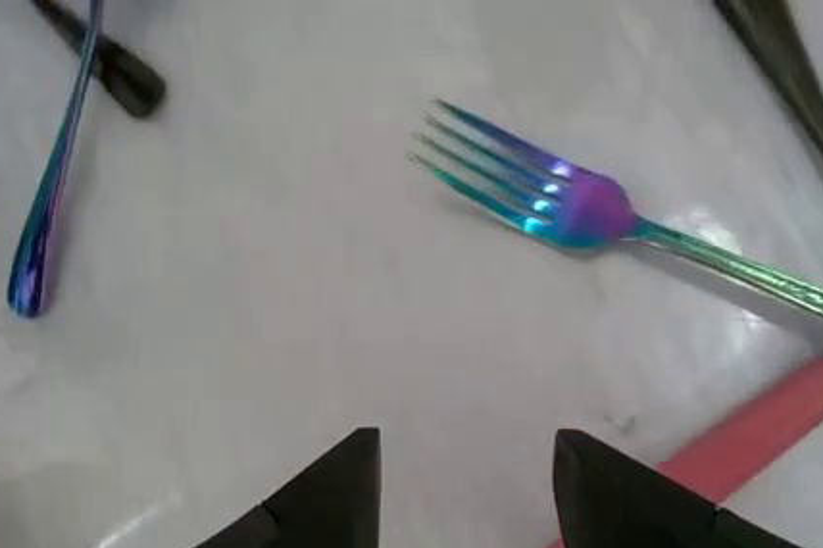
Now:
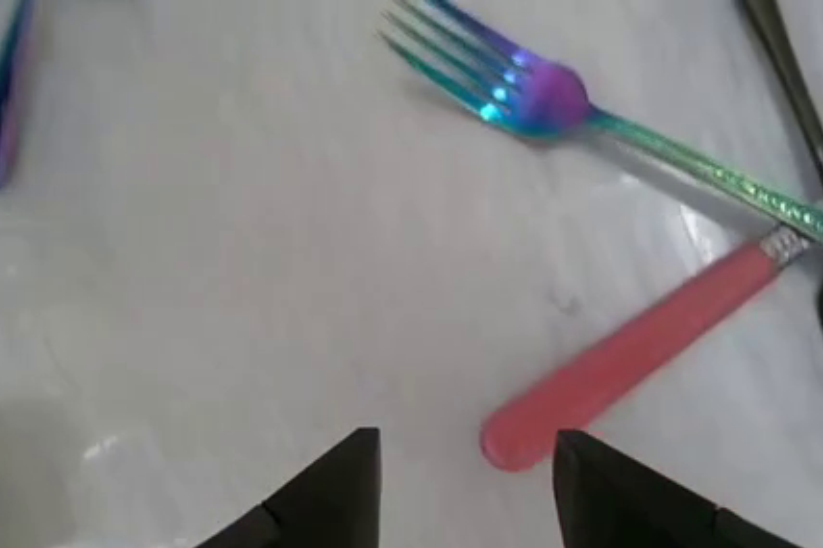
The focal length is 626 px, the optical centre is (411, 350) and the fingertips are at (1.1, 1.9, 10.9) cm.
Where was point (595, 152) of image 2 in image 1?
[644, 264]
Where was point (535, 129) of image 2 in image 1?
[579, 241]
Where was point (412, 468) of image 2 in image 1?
out of view
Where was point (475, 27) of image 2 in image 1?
[511, 142]
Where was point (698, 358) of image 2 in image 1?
[777, 479]
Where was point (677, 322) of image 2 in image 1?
[750, 440]
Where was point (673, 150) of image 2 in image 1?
[728, 261]
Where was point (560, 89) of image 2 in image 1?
[602, 200]
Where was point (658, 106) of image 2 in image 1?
[710, 216]
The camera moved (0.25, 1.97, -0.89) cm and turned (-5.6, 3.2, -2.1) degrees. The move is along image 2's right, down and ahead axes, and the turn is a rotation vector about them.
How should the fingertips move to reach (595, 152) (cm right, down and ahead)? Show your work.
Match in image 1: (644, 264)
Lens distortion: small
Corrected for the turn = (644, 264) rotated by (5.6, -3.2, 2.1) degrees = (613, 211)
Shift in y = 211 - 152 = 59 px
Pixels from centre = 211 - 350 = -139 px
Depth = (focal length · move down - pixels from centre · move ahead) / shift = (626 · 1.97 - (-139) · (-0.89)) / 59 = (1233.22 - 123.71) / 59 = 1109.51 / 59 = 18.8 cm
Right of the camera = (x - centre x) · depth / focal length = (595 - 411) · 18.8 / 626 = 5.5 cm
Down from the camera = (y - centre y) · depth / focal length = (152 - 350) · 18.8 / 626 = -5.9 cm
From the fingertips = (right, down, depth) - fingertips = (5.5, -5.9, 18.8) - (1.1, 1.9, 10.9) = (4.4, -7.8, 7.9) cm
Between the fingers? no
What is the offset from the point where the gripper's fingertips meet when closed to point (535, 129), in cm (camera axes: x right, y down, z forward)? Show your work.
Match in image 1: (579, 241)
Lens distortion: small
Corrected for the turn = (579, 241) rotated by (5.6, -3.2, 2.1) degrees = (550, 184)
Shift in y = 184 - 129 = 55 px
Pixels from centre = 184 - 350 = -166 px
Depth = (focal length · move down - pixels from centre · move ahead) / shift = (626 · 1.97 - (-166) · (-0.89)) / 55 = (1233.22 - 147.74) / 55 = 1085.48 / 55 = 19.7 cm
Right of the camera = (x - centre x) · depth / focal length = (535 - 411) · 19.7 / 626 = 3.9 cm
Down from the camera = (y - centre y) · depth / focal length = (129 - 350) · 19.7 / 626 = -7.0 cm
From the fingertips = (right, down, depth) - fingertips = (3.9, -7.0, 19.7) - (1.1, 1.9, 10.9) = (2.8, -8.9, 8.8) cm
Between the fingers? no
